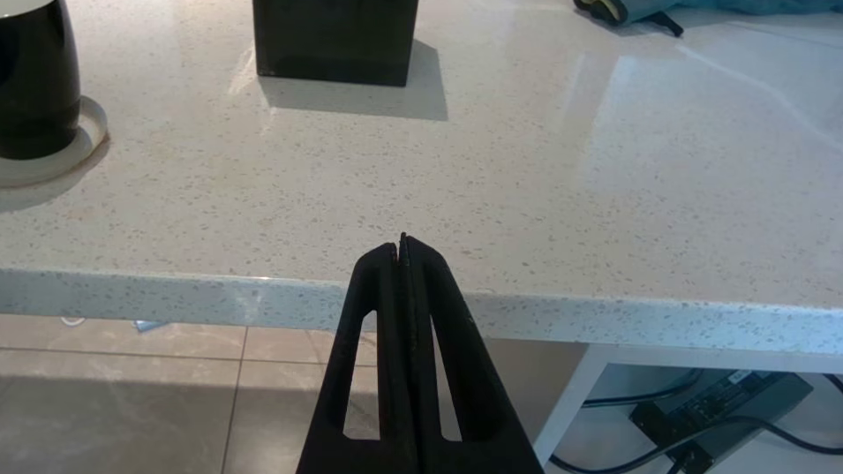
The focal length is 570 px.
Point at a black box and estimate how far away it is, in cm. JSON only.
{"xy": [333, 7], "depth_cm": 43.3}
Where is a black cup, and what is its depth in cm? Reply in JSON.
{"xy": [15, 33], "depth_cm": 31.1}
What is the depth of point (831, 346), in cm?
33.5
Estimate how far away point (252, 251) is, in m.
0.317
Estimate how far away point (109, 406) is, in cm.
122.6
